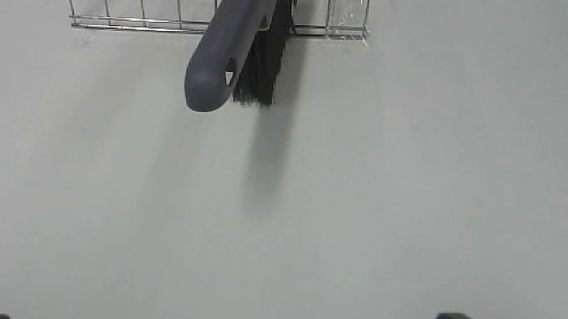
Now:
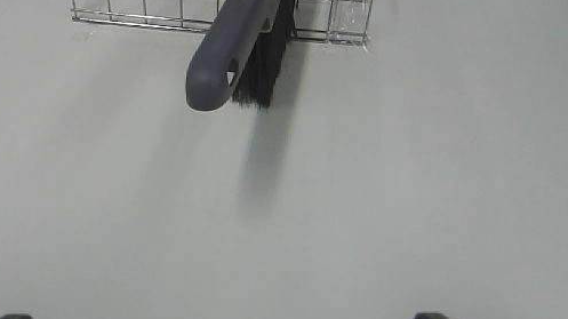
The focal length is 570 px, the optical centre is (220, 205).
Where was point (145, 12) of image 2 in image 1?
[144, 15]
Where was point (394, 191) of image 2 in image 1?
[399, 184]
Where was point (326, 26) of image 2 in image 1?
[325, 22]
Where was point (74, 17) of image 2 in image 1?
[73, 24]
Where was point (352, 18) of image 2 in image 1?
[351, 13]
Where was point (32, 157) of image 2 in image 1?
[36, 164]
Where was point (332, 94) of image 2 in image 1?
[333, 89]
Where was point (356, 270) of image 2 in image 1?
[363, 265]
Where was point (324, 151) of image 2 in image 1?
[326, 147]
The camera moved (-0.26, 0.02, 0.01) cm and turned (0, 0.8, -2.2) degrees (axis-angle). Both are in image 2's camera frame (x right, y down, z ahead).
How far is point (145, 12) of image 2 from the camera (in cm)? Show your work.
In image 1: (144, 15)
Lens distortion: small
Corrected for the turn = (144, 15) rotated by (0, -0.8, 2.2) degrees = (143, 12)
Parallax in x = 143 - 145 = -2 px, too small to triangulate
Depth by eye ~ 59.5 cm
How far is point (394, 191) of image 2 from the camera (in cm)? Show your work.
In image 1: (399, 184)
Lens distortion: small
Corrected for the turn = (399, 184) rotated by (0, -0.8, 2.2) degrees = (391, 191)
Parallax in x = 391 - 394 = -3 px, too small to triangulate
Depth by eye ~ 44.2 cm
